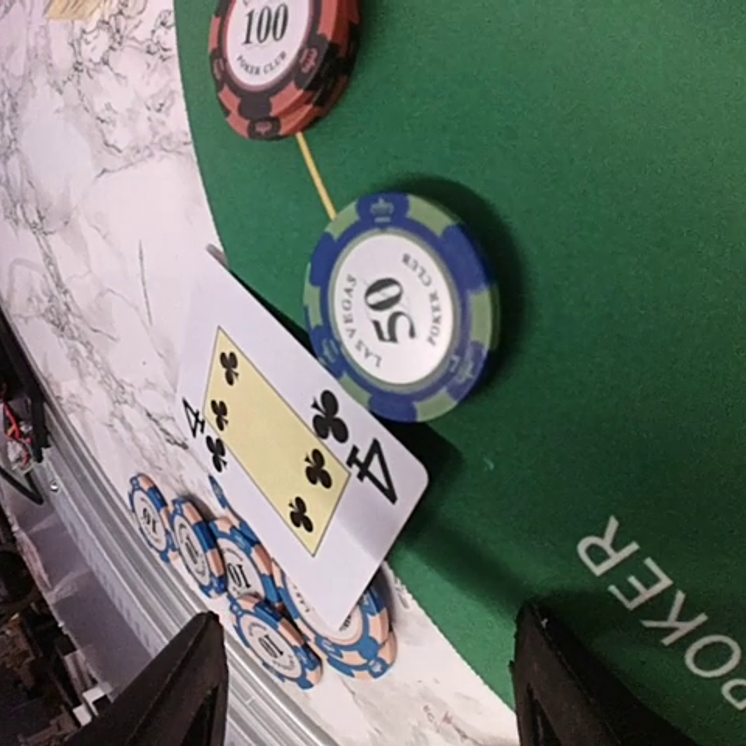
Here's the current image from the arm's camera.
- Q: how far are the fingertips from the card at x=319, y=477?
- The card at x=319, y=477 is 3.9 centimeters away.
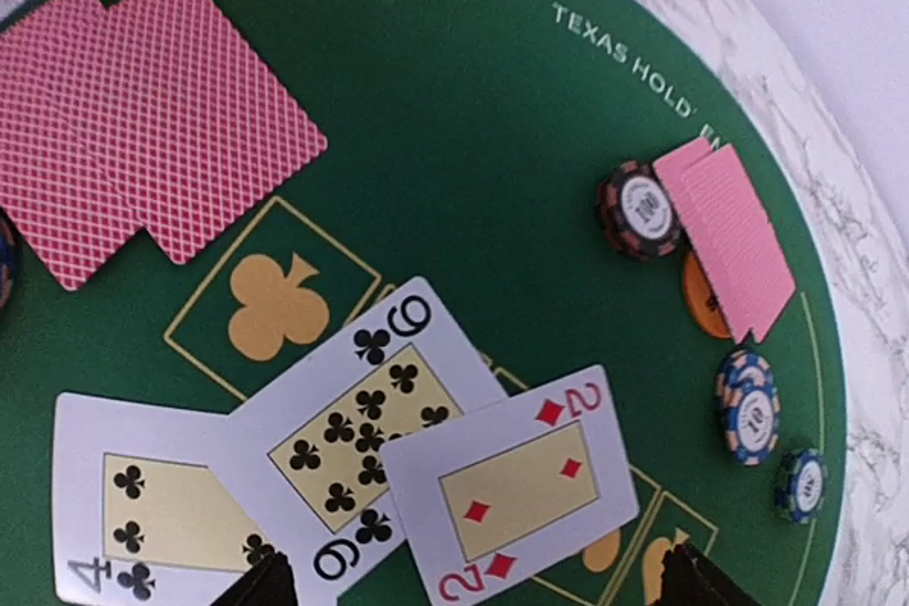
- Q: how far are the fingertips from the red card at x=188, y=122?
- The red card at x=188, y=122 is 14.9 centimeters away.
